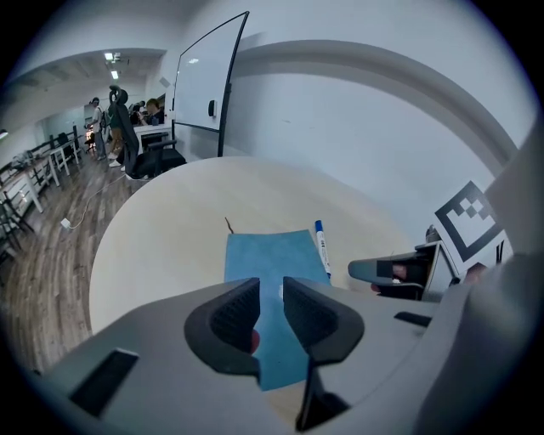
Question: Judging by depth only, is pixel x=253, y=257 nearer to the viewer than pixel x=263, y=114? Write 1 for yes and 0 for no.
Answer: 1

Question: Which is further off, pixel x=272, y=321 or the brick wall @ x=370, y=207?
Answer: No brick wall in view.

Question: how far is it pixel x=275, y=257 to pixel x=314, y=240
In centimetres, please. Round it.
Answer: 11 centimeters.

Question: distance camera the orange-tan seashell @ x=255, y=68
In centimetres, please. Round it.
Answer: No orange-tan seashell visible.

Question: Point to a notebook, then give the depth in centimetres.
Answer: x=272, y=255, 20 centimeters

